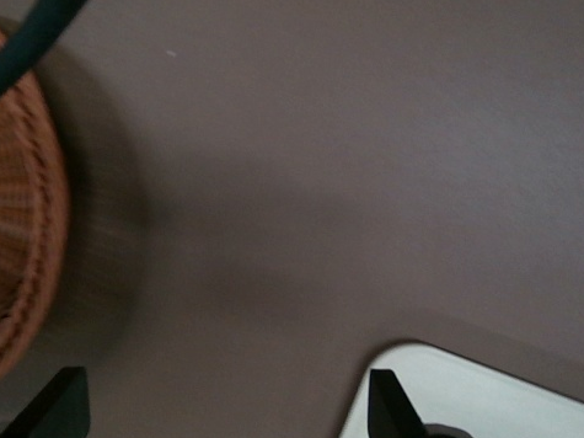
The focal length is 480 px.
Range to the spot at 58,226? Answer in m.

0.268 meters

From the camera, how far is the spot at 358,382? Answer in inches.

12.4 inches

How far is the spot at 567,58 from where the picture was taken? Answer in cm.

28.0 centimeters

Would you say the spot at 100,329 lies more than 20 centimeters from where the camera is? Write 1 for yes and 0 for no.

1

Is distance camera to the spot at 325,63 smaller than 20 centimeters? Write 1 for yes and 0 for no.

0

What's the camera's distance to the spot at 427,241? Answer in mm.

300 millimeters

